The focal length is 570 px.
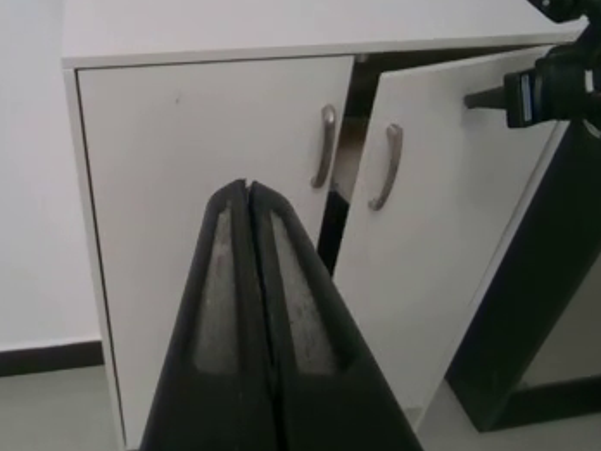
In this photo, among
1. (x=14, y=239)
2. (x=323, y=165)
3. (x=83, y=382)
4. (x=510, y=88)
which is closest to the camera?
(x=510, y=88)

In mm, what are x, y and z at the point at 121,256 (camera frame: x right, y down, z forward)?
(-215, 37, 657)

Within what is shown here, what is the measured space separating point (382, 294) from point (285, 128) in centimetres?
35.4

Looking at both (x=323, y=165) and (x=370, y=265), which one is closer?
(x=323, y=165)

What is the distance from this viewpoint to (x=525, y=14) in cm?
70.6

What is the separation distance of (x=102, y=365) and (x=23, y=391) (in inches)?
7.09

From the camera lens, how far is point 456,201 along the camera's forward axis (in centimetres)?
78.8

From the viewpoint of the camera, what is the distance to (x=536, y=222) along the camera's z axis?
3.499ft

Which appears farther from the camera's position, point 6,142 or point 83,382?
point 83,382

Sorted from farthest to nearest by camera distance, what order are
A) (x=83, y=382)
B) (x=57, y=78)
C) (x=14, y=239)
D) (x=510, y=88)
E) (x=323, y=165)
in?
(x=83, y=382), (x=14, y=239), (x=57, y=78), (x=323, y=165), (x=510, y=88)

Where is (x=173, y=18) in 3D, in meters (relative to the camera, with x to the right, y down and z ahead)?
(-0.135, -0.220, 0.585)

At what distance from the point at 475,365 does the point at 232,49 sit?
965mm

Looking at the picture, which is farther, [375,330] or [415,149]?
[375,330]

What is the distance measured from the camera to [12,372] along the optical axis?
3.848ft

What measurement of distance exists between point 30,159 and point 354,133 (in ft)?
1.816

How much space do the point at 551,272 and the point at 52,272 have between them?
35.57 inches

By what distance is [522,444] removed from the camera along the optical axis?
4.297 feet

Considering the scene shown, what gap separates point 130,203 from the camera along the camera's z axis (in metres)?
0.611

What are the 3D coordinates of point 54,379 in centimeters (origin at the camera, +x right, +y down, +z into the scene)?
(-54.9, 34.5, 119.4)

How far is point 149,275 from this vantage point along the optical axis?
2.272 ft

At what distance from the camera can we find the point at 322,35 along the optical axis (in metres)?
0.589

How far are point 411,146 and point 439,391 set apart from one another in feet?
2.735

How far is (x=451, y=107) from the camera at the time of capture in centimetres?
67.9
